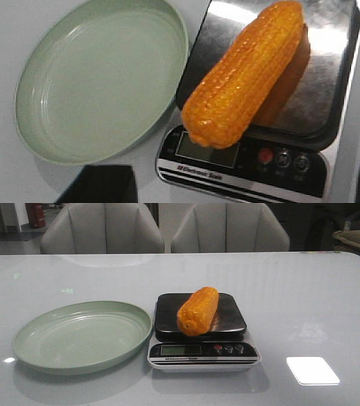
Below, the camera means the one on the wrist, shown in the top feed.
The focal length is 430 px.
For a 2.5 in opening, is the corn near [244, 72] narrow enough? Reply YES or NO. YES
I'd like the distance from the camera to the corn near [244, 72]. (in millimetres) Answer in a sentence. The z-distance from the camera to the corn near [244, 72] is 317 mm.
